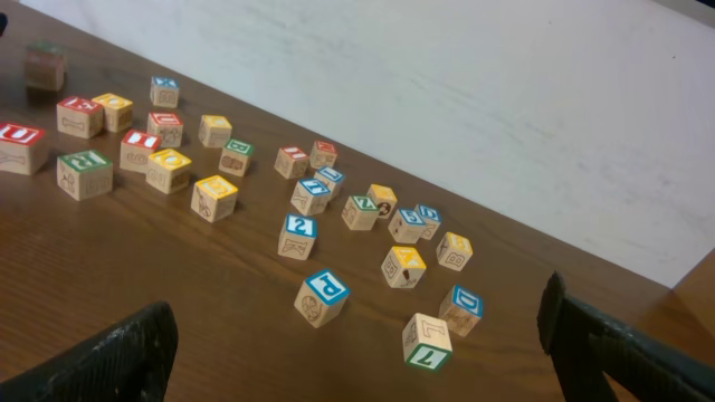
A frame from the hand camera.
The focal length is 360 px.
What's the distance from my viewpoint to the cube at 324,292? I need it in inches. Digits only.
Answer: 11.4
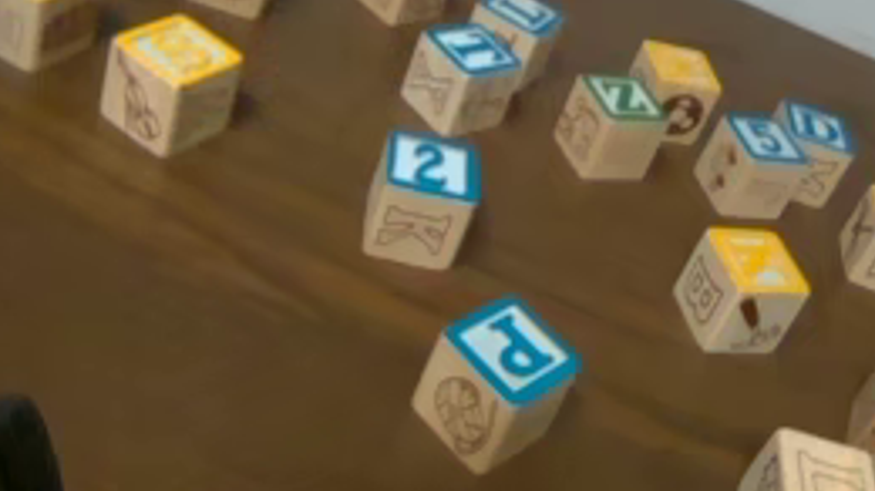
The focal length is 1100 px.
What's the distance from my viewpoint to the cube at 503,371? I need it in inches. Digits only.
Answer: 11.4
